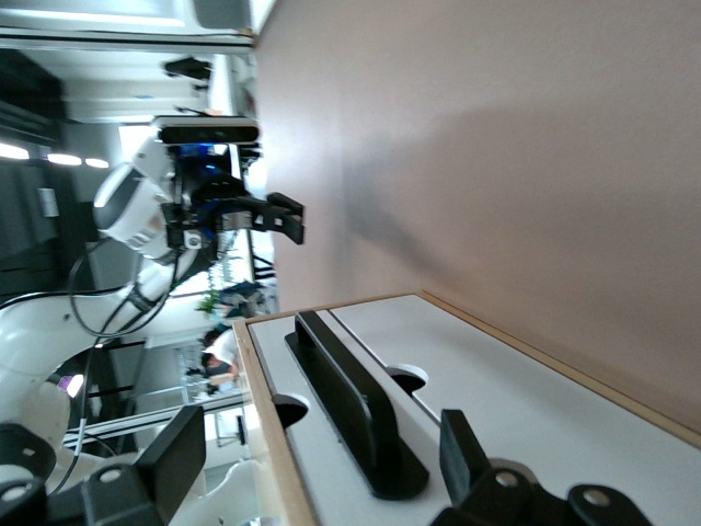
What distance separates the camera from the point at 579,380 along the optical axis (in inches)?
10.06

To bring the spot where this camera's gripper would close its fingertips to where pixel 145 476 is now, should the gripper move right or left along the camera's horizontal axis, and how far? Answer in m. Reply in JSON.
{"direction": "left", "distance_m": 0.046}

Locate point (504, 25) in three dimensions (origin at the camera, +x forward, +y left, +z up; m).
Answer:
(0.297, -0.107, 0.169)

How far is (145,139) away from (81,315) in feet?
0.903

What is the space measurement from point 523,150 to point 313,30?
1.749 feet

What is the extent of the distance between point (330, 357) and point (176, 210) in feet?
1.157

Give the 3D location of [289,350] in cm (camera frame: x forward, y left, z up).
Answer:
(32.5, 4.9, -6.5)

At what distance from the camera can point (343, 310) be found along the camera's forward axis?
0.421 metres

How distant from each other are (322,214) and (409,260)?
345 mm

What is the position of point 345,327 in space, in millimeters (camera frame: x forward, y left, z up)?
(379, 7, -56)

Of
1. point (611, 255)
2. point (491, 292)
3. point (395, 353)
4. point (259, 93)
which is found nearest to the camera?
point (611, 255)

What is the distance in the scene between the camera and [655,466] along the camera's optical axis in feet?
0.607

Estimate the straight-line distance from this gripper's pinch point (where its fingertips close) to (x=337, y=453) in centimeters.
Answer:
5.4

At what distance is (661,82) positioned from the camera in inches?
8.05

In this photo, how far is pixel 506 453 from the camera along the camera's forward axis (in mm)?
199

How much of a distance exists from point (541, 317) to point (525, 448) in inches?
4.92

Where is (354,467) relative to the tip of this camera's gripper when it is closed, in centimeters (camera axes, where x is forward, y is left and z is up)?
(3.2, -1.1, -3.4)

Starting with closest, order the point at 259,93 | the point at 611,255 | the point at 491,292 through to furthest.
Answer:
1. the point at 611,255
2. the point at 491,292
3. the point at 259,93

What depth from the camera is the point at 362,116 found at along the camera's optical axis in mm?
559

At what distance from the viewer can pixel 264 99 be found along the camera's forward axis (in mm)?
1181

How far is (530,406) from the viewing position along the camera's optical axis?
23.5 cm

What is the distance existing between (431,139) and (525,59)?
0.435 feet

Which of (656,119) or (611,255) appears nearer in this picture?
(656,119)

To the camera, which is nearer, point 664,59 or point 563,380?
point 664,59

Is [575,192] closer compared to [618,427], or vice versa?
[618,427]

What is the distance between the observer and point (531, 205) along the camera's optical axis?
0.297m

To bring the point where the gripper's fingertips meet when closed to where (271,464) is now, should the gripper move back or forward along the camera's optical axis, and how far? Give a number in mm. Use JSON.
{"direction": "forward", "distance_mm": 40}
